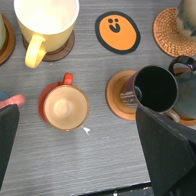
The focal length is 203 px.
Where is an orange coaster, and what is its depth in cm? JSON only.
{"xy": [116, 95], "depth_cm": 34.8}
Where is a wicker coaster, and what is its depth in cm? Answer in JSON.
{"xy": [165, 33], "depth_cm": 39.4}
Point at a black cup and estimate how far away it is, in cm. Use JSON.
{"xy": [156, 89], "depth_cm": 31.8}
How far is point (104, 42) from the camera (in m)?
0.37
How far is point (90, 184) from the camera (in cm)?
32.7
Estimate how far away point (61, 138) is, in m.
0.33
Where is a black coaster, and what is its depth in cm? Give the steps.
Position in the image: (117, 33)
Endpoints: (107, 12), (127, 53)
Size in the image = √((127 − 107)² + (53 − 12)²) = 46 px
Real size ≈ 8.8 cm
Distance from the camera = focal length × real size / size in the image = 203 × 8.8 / 46 = 38.8 cm
